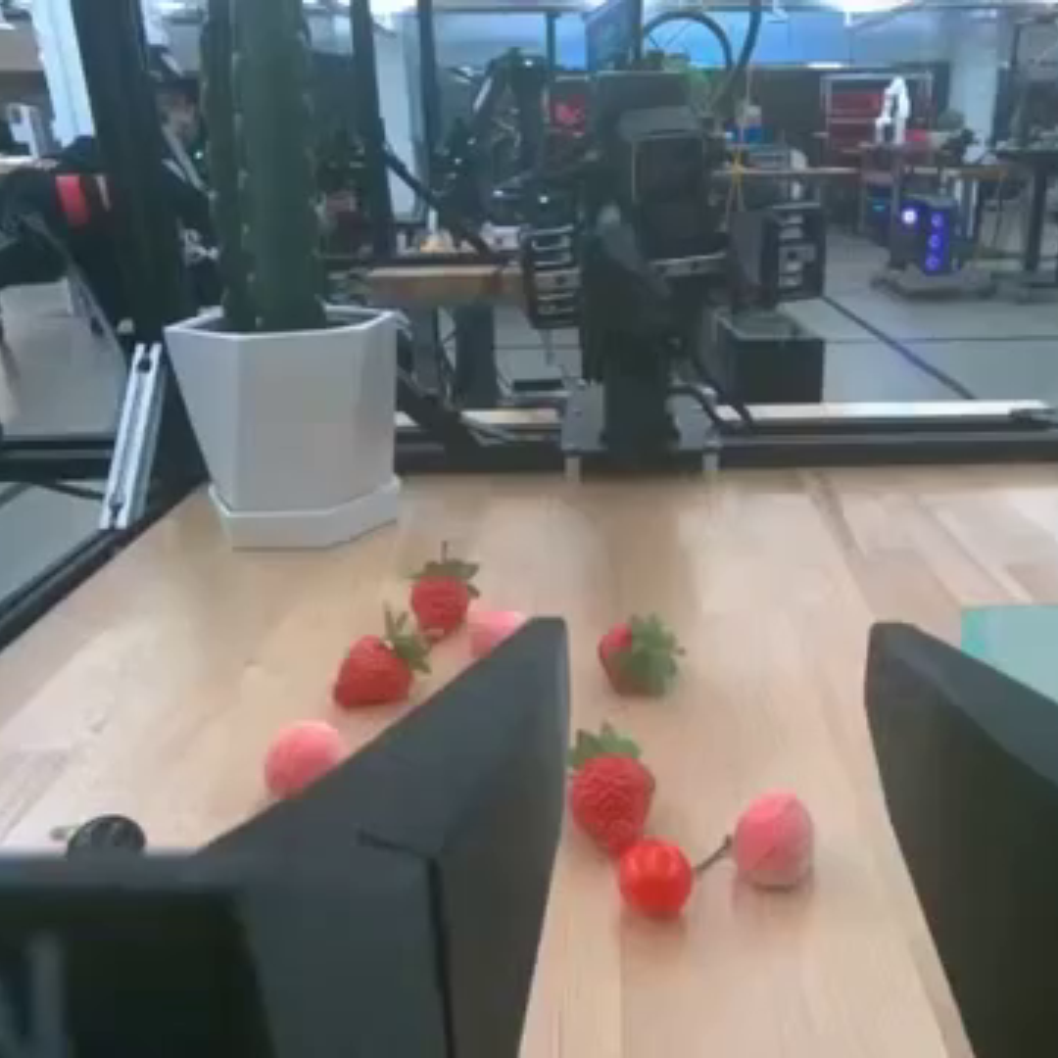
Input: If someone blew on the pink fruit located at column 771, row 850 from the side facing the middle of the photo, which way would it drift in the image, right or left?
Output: right
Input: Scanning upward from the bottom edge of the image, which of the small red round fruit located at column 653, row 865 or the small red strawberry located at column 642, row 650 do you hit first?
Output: the small red round fruit
